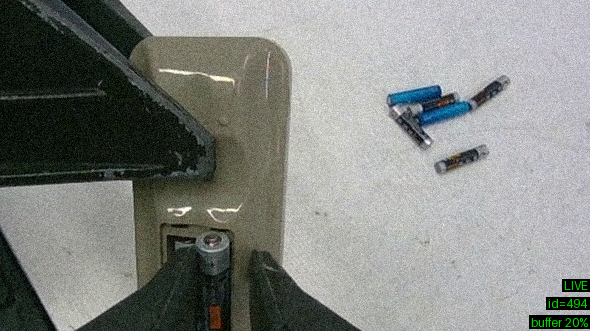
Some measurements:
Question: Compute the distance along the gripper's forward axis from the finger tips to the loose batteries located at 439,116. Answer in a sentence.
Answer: The forward distance from the fingertips along the gripper's pointing direction to the loose batteries located at 439,116 is 21.9 centimeters.

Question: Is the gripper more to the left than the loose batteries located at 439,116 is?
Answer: Yes

